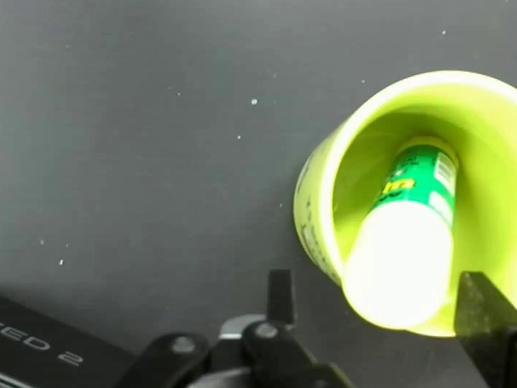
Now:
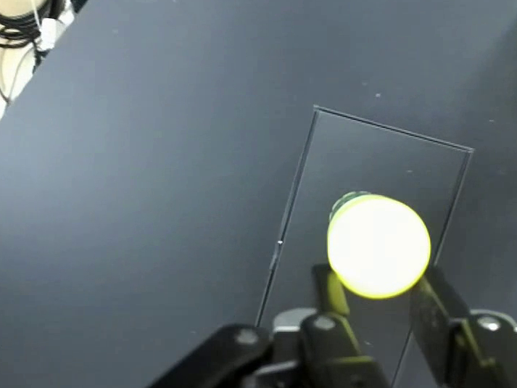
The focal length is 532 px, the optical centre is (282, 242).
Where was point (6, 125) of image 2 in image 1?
out of view
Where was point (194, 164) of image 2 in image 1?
out of view
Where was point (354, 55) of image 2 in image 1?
[29, 195]
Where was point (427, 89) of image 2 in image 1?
[135, 266]
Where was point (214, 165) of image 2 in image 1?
out of view
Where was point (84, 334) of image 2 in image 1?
out of view
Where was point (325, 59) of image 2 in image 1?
out of view
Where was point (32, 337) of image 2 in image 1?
out of view
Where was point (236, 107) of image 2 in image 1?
out of view
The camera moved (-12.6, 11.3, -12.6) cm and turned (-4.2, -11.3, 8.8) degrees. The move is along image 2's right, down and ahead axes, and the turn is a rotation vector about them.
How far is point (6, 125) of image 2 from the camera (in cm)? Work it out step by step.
Same point in image 1: out of view, so can't triangulate
Depth by eye ≈ 42.9 cm
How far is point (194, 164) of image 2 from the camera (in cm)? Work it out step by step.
Same point in image 1: out of view, so can't triangulate
Depth by eye ≈ 42.1 cm
